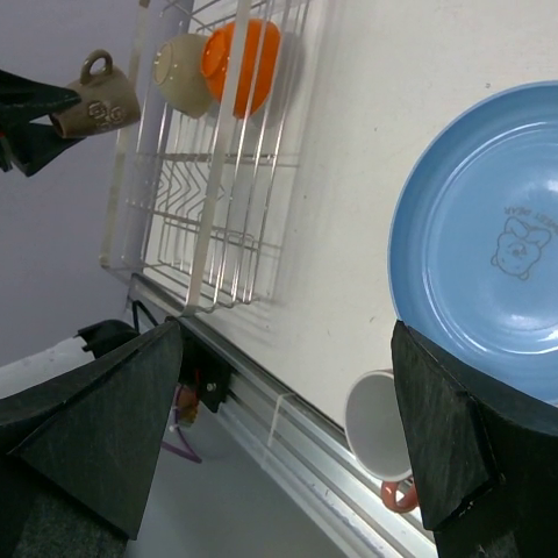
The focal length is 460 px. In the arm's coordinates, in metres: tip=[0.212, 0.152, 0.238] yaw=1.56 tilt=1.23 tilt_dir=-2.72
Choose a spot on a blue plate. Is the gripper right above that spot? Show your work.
Blue plate: at (528, 231)
Spot straight below the gripper: (552, 339)
Gap right in the picture ~ -0.011 m
Gap up in the picture ~ 0.070 m
Picture right, in the arm's axes = (cos(yaw), sin(yaw)) = (cos(1.56), sin(1.56)) = (0.011, 1.000)
Picture up, in the arm's axes = (-sin(yaw), cos(yaw)) = (-1.000, 0.011)
Move = gap right * picture right + gap up * picture up = -0.011 * (0.011, 1.000) + 0.070 * (-1.000, 0.011) = (-0.070, -0.010) m
Goal = tip + move = (0.212, 0.152) + (-0.070, -0.010) = (0.142, 0.142) m
Distance to move = sqrt((-0.070)**2 + (-0.010)**2) = 0.071 m
Lined up (within 0.02 m)? 0.071 >= 0.02, so no
